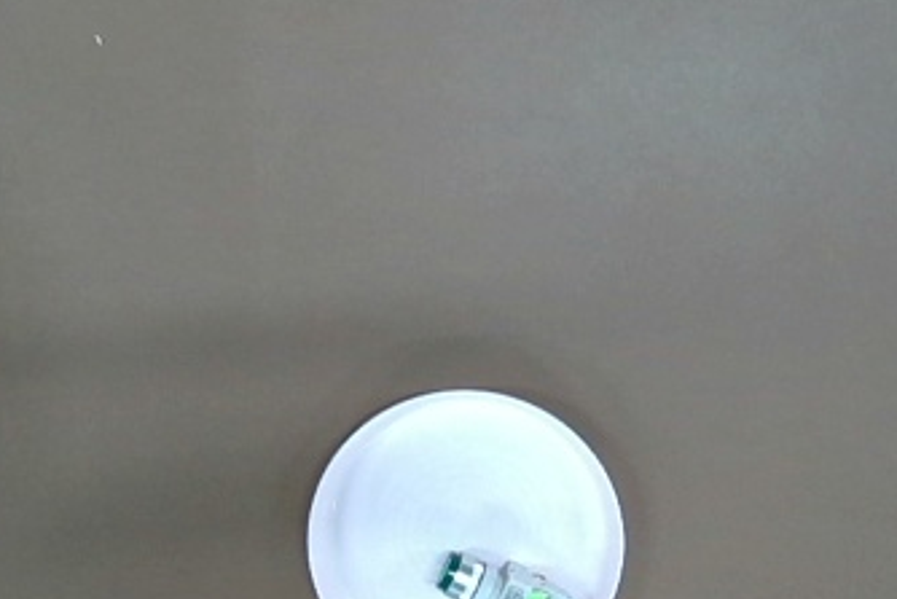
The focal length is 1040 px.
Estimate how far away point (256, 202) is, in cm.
59.4
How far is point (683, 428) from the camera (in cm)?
60.7
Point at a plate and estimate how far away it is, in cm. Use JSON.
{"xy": [452, 471], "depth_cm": 60.4}
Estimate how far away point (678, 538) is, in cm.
61.7
